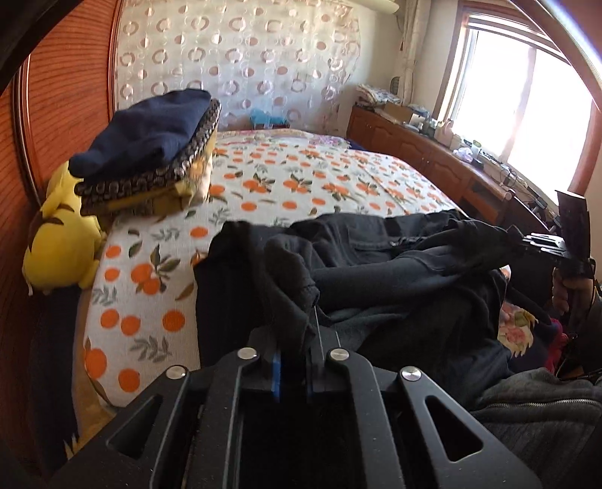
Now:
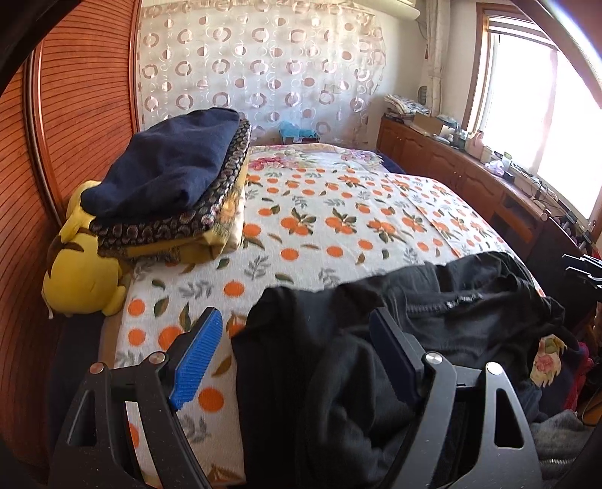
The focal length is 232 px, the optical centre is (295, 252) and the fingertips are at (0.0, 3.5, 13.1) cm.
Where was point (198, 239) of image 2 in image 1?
[170, 189]
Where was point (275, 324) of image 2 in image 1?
[233, 253]
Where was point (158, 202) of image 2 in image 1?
[138, 158]
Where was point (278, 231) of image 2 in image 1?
[240, 190]
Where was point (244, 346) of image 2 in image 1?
[205, 273]
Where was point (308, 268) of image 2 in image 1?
[264, 217]
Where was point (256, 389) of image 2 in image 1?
[213, 306]
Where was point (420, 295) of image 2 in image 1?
[364, 235]
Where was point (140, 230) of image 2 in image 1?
[121, 185]
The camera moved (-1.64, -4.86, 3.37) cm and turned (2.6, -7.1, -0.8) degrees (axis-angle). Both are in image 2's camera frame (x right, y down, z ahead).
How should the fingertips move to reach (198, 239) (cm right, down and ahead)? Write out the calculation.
Match in image 1: (170, 189)
Lens distortion: too large to triangulate
Depth by eye ≈ 21.4 cm
Right of the camera ≈ -9.6 cm
Down from the camera ≈ -1.3 cm
From the fingertips = (right, down, depth) − fingertips = (-9.6, -1.3, 21.4) − (0.0, 3.5, 13.1) = (-9.6, -4.8, 8.3) cm
If I closed now, would that point be between the fingertips? no
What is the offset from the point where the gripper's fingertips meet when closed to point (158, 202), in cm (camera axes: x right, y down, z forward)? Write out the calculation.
Match in image 1: (138, 158)
Lens distortion: too large to triangulate
Depth by eye ≈ 18.7 cm
Right of the camera ≈ -12.9 cm
Down from the camera ≈ -4.7 cm
From the fingertips = (right, down, depth) − fingertips = (-12.9, -4.7, 18.7) − (0.0, 3.5, 13.1) = (-12.9, -8.2, 5.6) cm
If I closed now, would that point be between the fingertips? no
